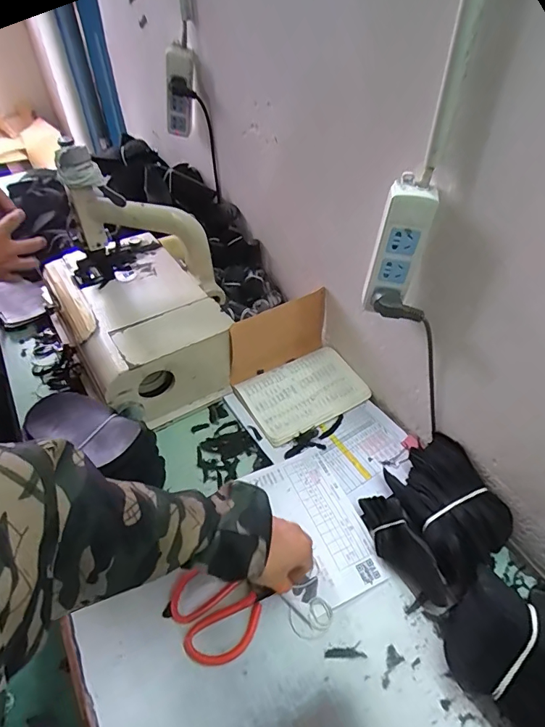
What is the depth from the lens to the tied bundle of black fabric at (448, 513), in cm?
58.9
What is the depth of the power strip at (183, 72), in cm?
87.1
